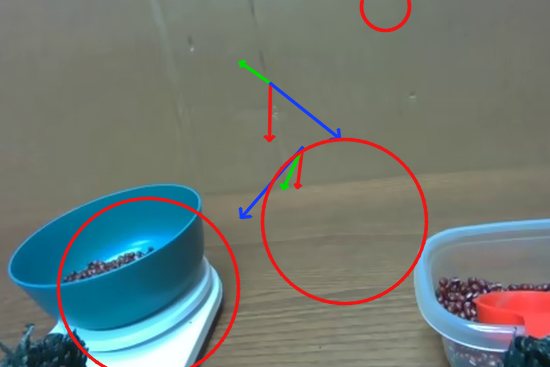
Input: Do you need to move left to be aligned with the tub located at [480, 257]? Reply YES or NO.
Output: NO
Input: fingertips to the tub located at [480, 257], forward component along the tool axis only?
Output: 21.5 centimeters forward.
